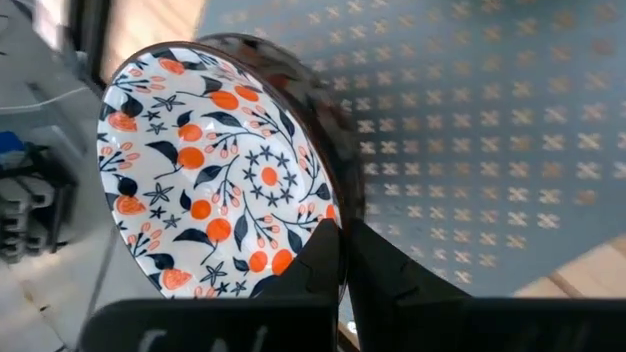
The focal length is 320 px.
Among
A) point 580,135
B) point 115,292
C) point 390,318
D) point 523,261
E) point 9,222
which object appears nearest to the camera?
point 390,318

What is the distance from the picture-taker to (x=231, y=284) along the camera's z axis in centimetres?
15.2

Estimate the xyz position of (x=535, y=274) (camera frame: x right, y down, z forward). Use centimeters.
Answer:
(10.0, 4.4, 14.3)

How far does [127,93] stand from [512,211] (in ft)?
0.572

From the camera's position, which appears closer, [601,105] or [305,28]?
[601,105]

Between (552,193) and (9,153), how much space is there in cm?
326.4

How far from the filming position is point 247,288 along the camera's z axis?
5.94 inches

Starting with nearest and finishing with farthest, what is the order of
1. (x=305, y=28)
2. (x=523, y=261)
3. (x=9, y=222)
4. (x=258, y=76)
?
1. (x=258, y=76)
2. (x=523, y=261)
3. (x=305, y=28)
4. (x=9, y=222)

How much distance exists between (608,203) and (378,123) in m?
0.097

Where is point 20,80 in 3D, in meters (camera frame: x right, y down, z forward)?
(-2.197, -0.717, 2.429)

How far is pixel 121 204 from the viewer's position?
0.495 ft

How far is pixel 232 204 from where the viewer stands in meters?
0.164

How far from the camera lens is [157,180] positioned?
159 millimetres

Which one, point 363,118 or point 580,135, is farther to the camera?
point 363,118

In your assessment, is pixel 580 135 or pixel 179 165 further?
pixel 179 165

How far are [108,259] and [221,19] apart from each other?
116.18 inches

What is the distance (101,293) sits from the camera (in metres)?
2.798

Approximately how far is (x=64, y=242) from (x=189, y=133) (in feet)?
11.657

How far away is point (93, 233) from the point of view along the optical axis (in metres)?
2.573

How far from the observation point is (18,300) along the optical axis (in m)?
3.389

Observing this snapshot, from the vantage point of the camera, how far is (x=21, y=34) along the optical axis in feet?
7.631

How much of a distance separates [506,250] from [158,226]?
164 millimetres

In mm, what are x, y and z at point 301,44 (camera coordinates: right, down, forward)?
(-6, -68, 169)
